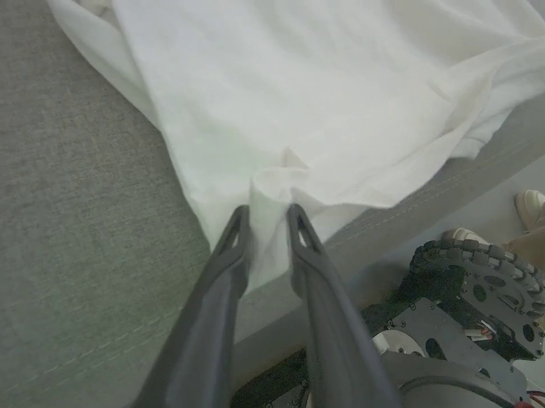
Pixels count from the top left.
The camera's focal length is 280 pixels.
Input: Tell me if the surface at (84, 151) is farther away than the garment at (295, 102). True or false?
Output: false
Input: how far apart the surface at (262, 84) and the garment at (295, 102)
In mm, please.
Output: They're about 21 mm apart.
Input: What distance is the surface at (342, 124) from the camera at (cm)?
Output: Maybe 16.5 cm.
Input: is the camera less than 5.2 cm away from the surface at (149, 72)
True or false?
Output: false
